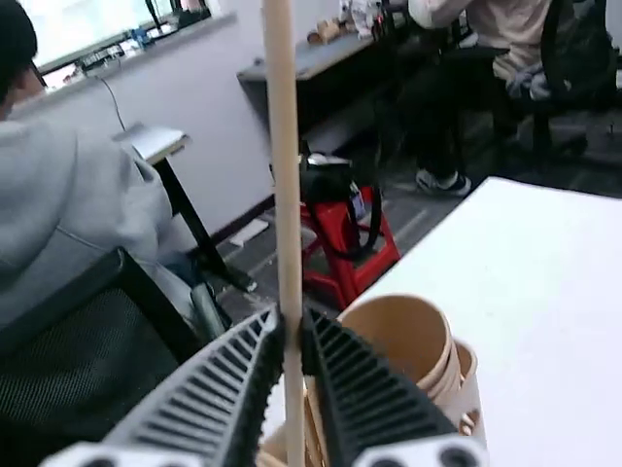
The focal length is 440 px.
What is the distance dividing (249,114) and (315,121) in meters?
0.35

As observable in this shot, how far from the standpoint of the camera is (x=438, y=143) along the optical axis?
6.577ft

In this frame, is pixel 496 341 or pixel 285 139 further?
pixel 496 341

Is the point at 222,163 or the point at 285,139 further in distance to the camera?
the point at 222,163

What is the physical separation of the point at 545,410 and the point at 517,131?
2.07 m

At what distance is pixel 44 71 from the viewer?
1920 mm

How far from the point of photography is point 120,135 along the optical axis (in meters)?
1.98

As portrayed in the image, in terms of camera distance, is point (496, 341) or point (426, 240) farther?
point (426, 240)

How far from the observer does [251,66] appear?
228.0 cm

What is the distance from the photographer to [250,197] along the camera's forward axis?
97.35 inches

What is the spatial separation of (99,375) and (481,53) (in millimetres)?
1591

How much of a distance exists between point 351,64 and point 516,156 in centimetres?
99.6

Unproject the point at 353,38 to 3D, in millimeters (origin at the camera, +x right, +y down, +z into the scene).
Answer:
(196, -927, 2082)

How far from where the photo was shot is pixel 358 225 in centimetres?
158.2

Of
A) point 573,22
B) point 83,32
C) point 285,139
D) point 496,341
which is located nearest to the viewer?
point 285,139

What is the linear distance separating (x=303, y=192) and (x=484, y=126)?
4.847ft

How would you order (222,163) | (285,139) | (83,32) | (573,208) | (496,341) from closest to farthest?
(285,139)
(496,341)
(573,208)
(83,32)
(222,163)

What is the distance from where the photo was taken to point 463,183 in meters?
2.07

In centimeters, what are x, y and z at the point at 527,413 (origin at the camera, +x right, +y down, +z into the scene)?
(18.7, 15.4, 38.2)

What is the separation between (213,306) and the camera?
88.9cm

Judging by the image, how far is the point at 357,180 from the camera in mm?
1482

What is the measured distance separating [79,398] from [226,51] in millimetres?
1961

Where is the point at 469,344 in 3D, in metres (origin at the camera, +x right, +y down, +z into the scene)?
(0.164, 0.114, 0.456)
